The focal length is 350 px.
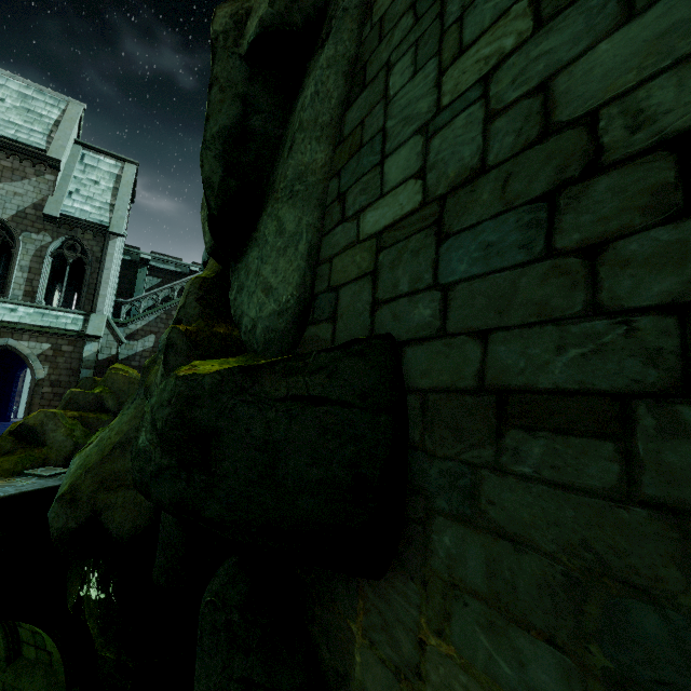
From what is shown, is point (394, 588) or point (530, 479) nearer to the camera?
point (530, 479)

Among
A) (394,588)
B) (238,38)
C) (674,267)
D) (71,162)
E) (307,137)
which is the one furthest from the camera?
(71,162)

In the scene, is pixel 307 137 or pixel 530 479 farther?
pixel 307 137

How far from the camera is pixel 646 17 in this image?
195 cm

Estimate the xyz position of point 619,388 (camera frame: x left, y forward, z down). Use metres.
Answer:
(-1.43, 1.80, 0.22)

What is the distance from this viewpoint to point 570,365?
201 cm

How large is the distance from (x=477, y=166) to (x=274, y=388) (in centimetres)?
267

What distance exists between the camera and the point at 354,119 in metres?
4.72

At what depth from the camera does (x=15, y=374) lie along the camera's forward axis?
25875 mm

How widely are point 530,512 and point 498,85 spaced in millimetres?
3146

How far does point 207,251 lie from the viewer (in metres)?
7.84

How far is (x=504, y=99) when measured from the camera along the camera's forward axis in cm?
268

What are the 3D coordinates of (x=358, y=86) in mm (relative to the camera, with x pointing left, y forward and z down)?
(-186, 4758, -3561)

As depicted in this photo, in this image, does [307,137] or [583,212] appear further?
[307,137]

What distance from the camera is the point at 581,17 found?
7.43ft

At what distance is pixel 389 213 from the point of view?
373cm

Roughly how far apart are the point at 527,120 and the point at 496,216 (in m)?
0.69

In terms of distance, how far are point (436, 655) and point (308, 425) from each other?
194 cm

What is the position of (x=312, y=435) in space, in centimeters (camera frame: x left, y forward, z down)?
(31, 323, 84)

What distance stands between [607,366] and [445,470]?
1312mm

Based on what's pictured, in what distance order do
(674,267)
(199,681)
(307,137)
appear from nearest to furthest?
(674,267) < (199,681) < (307,137)

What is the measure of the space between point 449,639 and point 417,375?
6.21 feet

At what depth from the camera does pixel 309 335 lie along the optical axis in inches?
193
